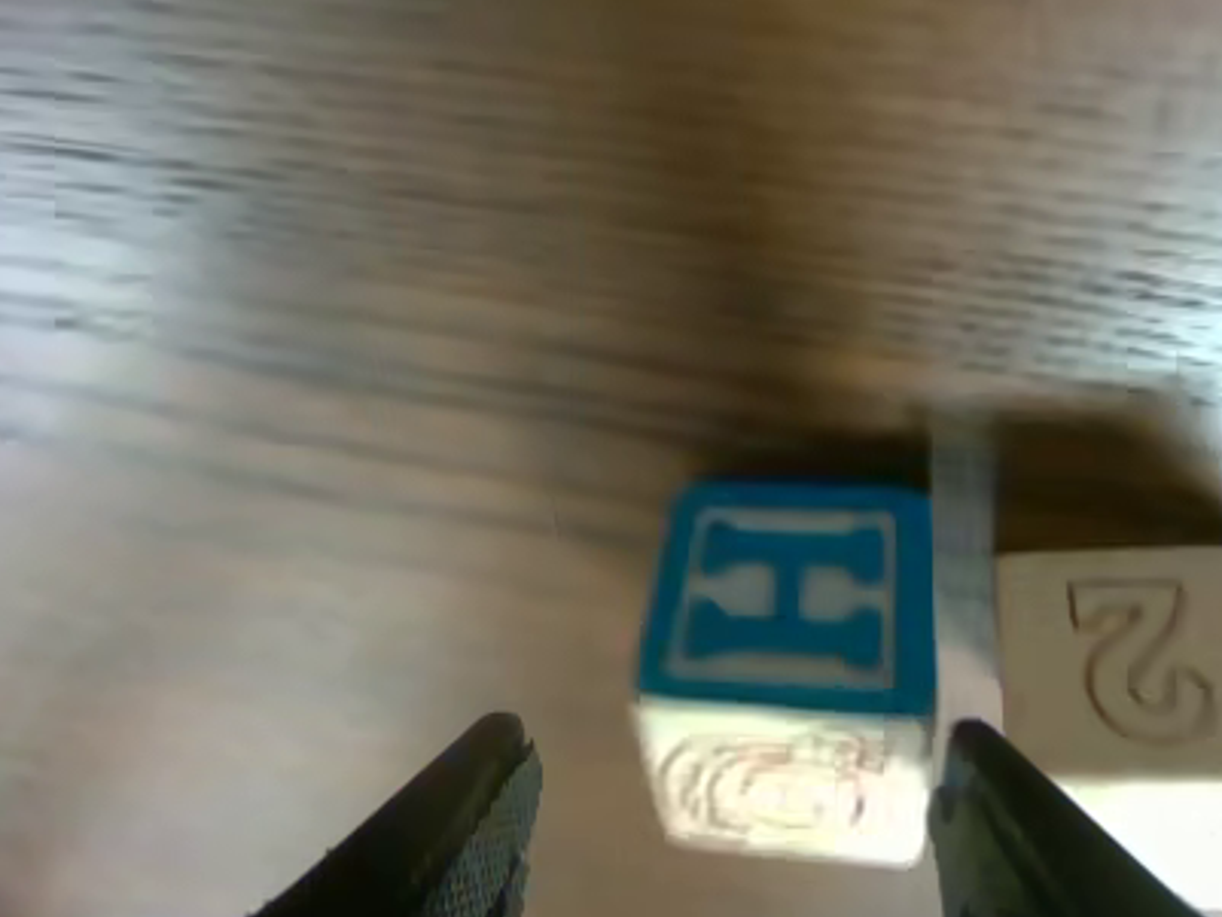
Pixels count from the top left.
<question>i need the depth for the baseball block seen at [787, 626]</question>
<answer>around 4.0 in</answer>
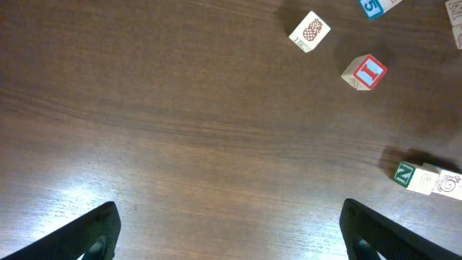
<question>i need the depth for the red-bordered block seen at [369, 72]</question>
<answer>around 10.5 in</answer>
